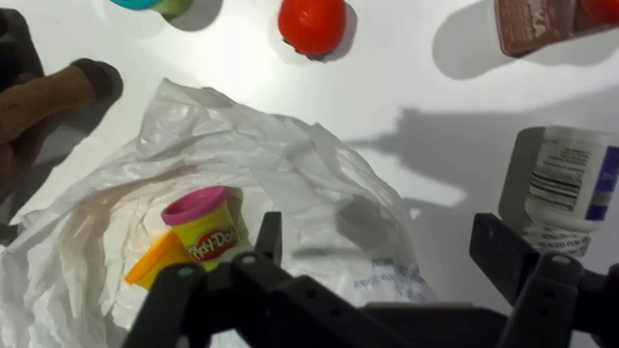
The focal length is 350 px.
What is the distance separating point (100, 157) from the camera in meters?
0.300

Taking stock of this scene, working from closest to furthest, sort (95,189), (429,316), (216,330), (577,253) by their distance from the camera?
1. (429,316)
2. (216,330)
3. (95,189)
4. (577,253)

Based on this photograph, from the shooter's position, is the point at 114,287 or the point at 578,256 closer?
the point at 578,256

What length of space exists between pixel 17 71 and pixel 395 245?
0.323 m

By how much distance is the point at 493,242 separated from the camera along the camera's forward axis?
141 millimetres

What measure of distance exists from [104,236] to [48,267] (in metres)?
0.045

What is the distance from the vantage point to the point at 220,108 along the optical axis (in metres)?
0.227

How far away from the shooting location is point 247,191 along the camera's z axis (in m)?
0.291

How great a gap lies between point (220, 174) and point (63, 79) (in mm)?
126

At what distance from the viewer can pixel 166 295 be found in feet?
0.316

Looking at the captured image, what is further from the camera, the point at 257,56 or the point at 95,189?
the point at 257,56

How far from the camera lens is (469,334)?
86 mm

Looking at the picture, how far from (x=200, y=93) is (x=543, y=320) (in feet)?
0.762

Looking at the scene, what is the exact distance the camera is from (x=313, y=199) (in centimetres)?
27.5

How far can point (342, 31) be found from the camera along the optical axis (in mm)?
239

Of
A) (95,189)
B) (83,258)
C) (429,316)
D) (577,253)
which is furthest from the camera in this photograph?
(83,258)

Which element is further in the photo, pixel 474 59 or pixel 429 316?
pixel 474 59

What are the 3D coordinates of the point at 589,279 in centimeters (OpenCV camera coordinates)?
(8.8, 3.3, 11.2)

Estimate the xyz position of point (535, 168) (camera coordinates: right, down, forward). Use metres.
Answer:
(0.169, -0.006, 0.268)

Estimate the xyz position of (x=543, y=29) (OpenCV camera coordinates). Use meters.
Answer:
(0.133, -0.084, 0.202)

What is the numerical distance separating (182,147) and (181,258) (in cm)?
9.4

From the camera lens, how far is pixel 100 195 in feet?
0.894

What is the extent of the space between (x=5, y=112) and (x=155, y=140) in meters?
0.100
